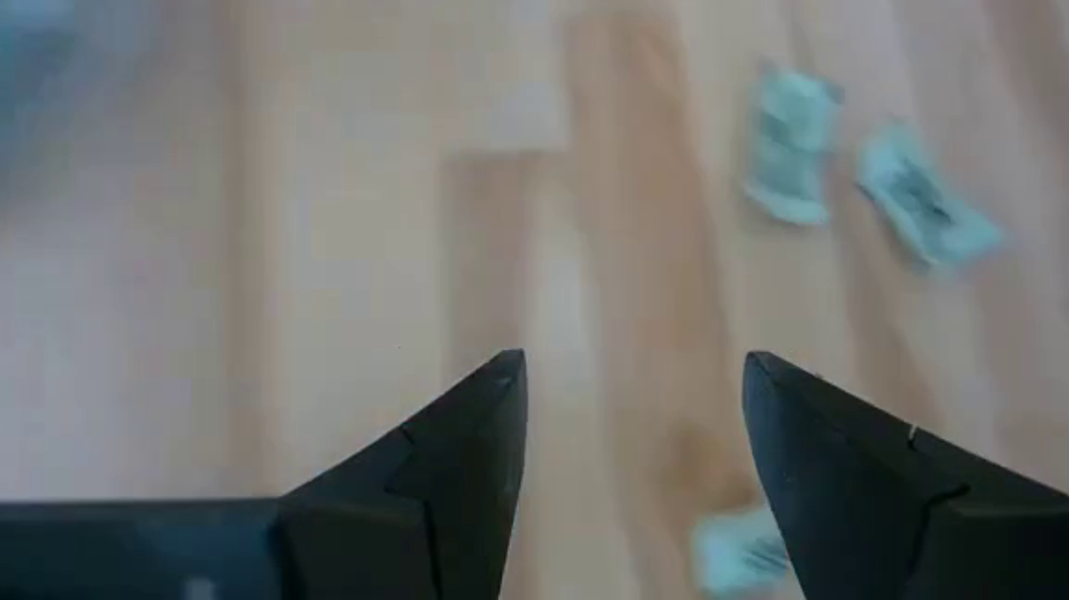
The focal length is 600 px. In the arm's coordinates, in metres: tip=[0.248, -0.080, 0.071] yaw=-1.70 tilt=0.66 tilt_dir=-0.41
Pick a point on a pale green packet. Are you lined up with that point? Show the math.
Pale green packet: at (945, 230)
Where the gripper would land if it went straight down: (569, 404)
Offset right in the image ≈ 0.131 m
Offset up in the image ≈ 0.058 m
Image right, in the arm's axes = (cos(yaw), sin(yaw)) = (cos(-1.70), sin(-1.70)) = (-0.129, -0.992)
Image up, in the arm's axes = (-sin(yaw), cos(yaw)) = (0.992, -0.129)
Move = offset right × image right + offset up × image up = 0.131 × (-0.129, -0.992) + 0.058 × (0.992, -0.129) = (0.041, -0.137) m
Goal = tip + move = (0.248, -0.080) + (0.041, -0.137) = (0.289, -0.217) m
Length of the move = √(0.041² + (-0.137)²) = 0.143 m
Lined up (within 0.02 m)? 0.143 ≥ 0.02, so no
